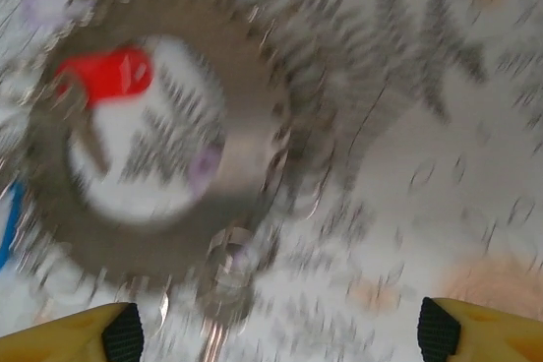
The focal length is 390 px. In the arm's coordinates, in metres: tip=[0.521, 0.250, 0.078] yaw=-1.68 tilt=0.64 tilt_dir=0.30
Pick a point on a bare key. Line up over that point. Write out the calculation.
Bare key: pixel (225, 305)
Going straight down, the gripper lands at: (322, 284)
Gap right in the picture ≈ -0.040 m
Gap up in the picture ≈ -0.009 m
Picture right, in the arm's axes = (cos(yaw), sin(yaw)) = (cos(-1.68), sin(-1.68)) = (-0.109, -0.994)
Picture up, in the arm's axes = (-sin(yaw), cos(yaw)) = (0.994, -0.109)
Move = gap right · picture right + gap up · picture up = -0.040 · (-0.109, -0.994) + (-0.009) · (0.994, -0.109) = (-0.005, 0.041) m
Target = tip + move = (0.521, 0.250) + (-0.005, 0.041) = (0.516, 0.291) m
Distance to move = √((-0.005)² + 0.041²) = 0.041 m
Lined up already (within 0.02 m)? 0.041 ≥ 0.02, so no
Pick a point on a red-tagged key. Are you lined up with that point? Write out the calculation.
Red-tagged key: pixel (118, 74)
Going straight down, the gripper lands at: (322, 284)
Gap right in the picture ≈ -0.090 m
Gap up in the picture ≈ 0.095 m
Picture right, in the arm's axes = (cos(yaw), sin(yaw)) = (cos(-1.68), sin(-1.68)) = (-0.109, -0.994)
Picture up, in the arm's axes = (-sin(yaw), cos(yaw)) = (0.994, -0.109)
Move = gap right · picture right + gap up · picture up = -0.090 · (-0.109, -0.994) + 0.095 · (0.994, -0.109) = (0.104, 0.079) m
Target = tip + move = (0.521, 0.250) + (0.104, 0.079) = (0.625, 0.329) m
Distance to move = √(0.104² + 0.079²) = 0.131 m
Lined up (within 0.02 m)? 0.131 ≥ 0.02, so no
